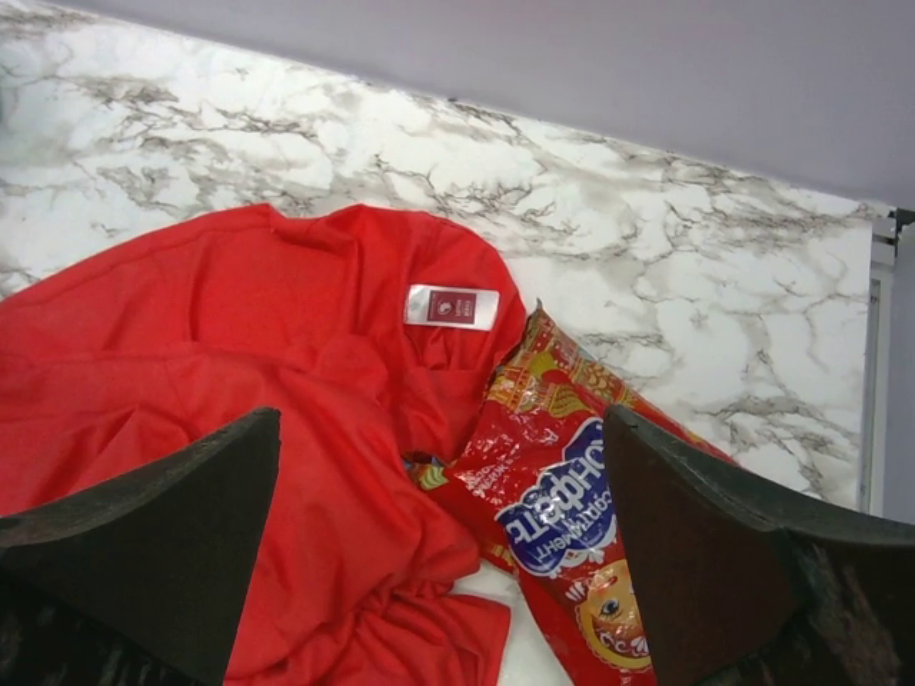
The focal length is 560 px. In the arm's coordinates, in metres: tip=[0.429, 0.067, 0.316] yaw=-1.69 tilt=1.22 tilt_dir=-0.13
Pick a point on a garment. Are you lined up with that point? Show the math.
Garment: pixel (220, 315)
Spot straight below the gripper: (445, 497)
Error right in the picture ≈ -0.189 m
Error up in the picture ≈ 0.154 m
Picture right, in the arm's axes = (cos(yaw), sin(yaw)) = (cos(-1.69), sin(-1.69)) = (-0.119, -0.993)
Picture up, in the arm's axes = (-sin(yaw), cos(yaw)) = (0.993, -0.119)
Move = error right × picture right + error up × picture up = -0.189 × (-0.119, -0.993) + 0.154 × (0.993, -0.119) = (0.175, 0.169) m
Goal = tip + move = (0.429, 0.067) + (0.175, 0.169) = (0.604, 0.236) m
Length of the move = √(0.175² + 0.169²) = 0.243 m
Lined up (within 0.02 m)? 0.243 ≥ 0.02, so no
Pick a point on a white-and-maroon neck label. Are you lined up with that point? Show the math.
White-and-maroon neck label: pixel (433, 306)
Spot straight below the gripper: (445, 497)
Error right in the picture ≈ -0.009 m
Error up in the picture ≈ 0.155 m
Picture right, in the arm's axes = (cos(yaw), sin(yaw)) = (cos(-1.69), sin(-1.69)) = (-0.119, -0.993)
Picture up, in the arm's axes = (-sin(yaw), cos(yaw)) = (0.993, -0.119)
Move = error right × picture right + error up × picture up = -0.009 × (-0.119, -0.993) + 0.155 × (0.993, -0.119) = (0.155, -0.010) m
Goal = tip + move = (0.429, 0.067) + (0.155, -0.010) = (0.584, 0.057) m
Length of the move = √(0.155² + (-0.010)²) = 0.155 m
Lined up (within 0.02 m)? 0.155 ≥ 0.02, so no
